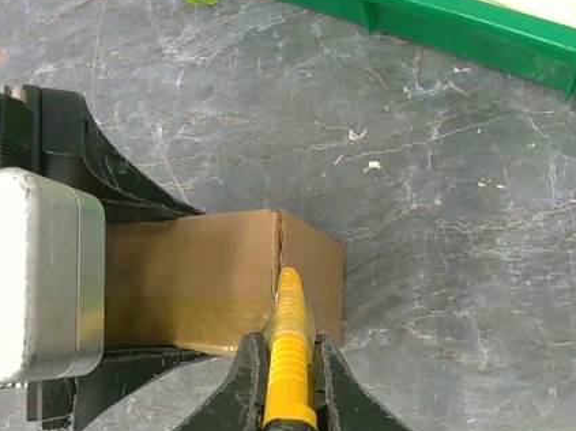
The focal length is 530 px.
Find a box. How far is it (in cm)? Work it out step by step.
Pixel: (189, 279)
Endpoints: (224, 214), (224, 354)
Size in pixels = 354 − 214 = 140 px
Actual size ≈ 6.0 cm
Distance = focal length × actual size / size in pixels = 530 × 6.0 / 140 = 22.7 cm
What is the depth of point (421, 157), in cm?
31.6
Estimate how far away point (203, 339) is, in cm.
22.4
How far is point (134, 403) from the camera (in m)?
0.349
